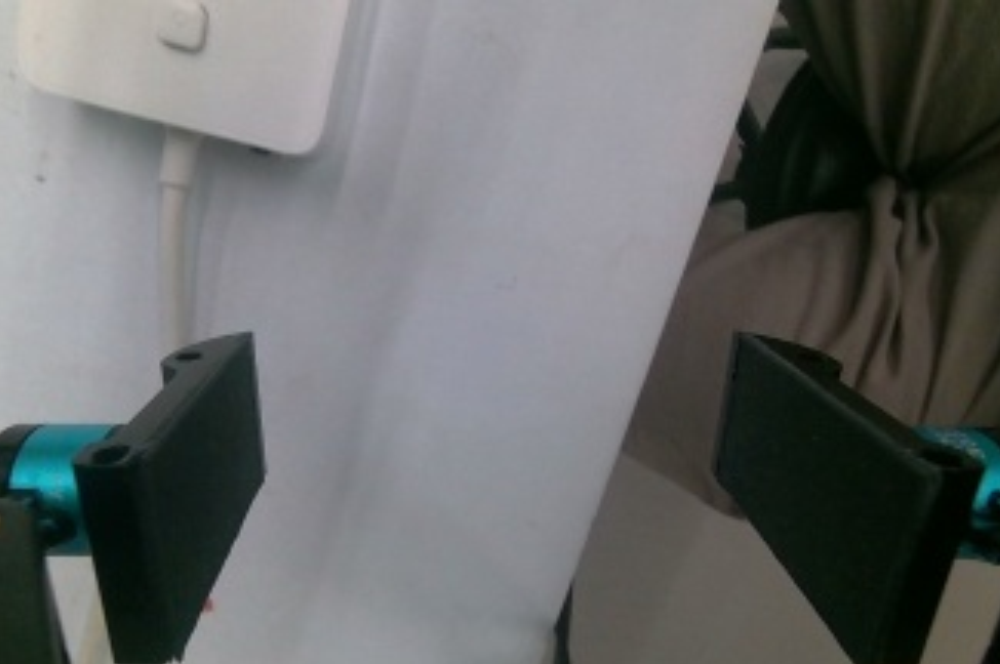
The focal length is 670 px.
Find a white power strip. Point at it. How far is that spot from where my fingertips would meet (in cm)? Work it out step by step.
Where the fingertips would meet: pixel (491, 406), depth ≈ 11.2 cm
White power strip: pixel (216, 69), depth ≈ 18.4 cm
Ahead = object depth − fingertip depth = 18.4 − 11.2 = 7.2 cm
Right of the fingertips ≈ -6.9 cm
Down from the fingertips ≈ -9.0 cm
Straight-line distance = √(ahead² + right² + down²) = √(7.2² + (-6.9)² + (-9.0)²) = 13.4 cm
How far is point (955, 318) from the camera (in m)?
0.375
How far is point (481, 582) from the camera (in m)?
0.269
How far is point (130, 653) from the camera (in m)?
0.077
